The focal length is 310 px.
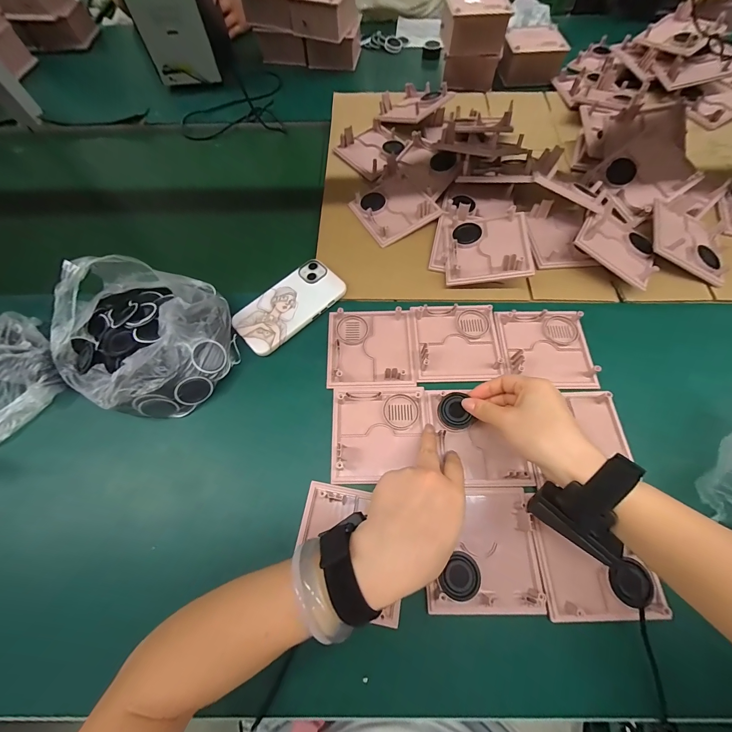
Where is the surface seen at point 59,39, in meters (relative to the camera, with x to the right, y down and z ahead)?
(-0.693, -0.739, 0.712)

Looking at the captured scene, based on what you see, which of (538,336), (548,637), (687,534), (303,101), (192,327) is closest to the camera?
(687,534)

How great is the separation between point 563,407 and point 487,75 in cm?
70.3

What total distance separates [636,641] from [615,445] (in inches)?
6.75

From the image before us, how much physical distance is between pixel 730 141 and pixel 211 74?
3.266ft

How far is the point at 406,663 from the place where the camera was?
0.298 metres

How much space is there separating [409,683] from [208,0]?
3.622 feet

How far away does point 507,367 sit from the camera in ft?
1.260

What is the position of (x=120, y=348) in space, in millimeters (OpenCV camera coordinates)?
(-291, -20, 372)

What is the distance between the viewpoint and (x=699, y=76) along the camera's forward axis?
58.1 centimetres

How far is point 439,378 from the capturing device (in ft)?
1.258

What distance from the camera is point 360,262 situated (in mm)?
463

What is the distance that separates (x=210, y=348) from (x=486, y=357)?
1.090 feet

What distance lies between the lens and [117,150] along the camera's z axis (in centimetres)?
83.0

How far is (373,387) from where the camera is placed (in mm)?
374

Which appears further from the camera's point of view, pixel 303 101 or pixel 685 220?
pixel 303 101

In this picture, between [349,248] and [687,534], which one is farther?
[349,248]

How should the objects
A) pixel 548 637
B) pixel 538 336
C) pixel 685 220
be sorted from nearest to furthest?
1. pixel 548 637
2. pixel 538 336
3. pixel 685 220

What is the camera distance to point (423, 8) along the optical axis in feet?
2.607

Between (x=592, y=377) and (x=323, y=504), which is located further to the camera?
(x=592, y=377)

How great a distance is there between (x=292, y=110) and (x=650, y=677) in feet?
3.081

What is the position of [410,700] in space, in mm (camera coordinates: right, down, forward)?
(40, 302, 283)

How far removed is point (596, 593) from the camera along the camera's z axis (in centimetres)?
29.5
